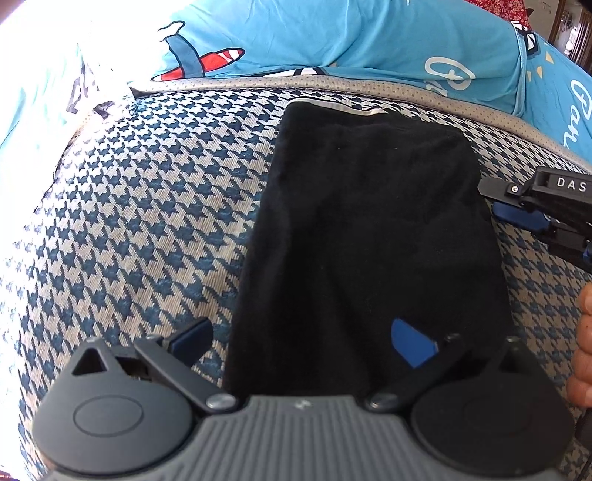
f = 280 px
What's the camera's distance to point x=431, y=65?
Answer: 281 mm.
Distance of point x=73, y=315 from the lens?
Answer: 144 mm.
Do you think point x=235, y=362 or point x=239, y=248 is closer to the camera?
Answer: Point x=235, y=362.
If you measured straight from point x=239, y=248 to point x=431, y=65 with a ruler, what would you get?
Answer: 352 mm.
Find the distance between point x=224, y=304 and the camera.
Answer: 165 mm.
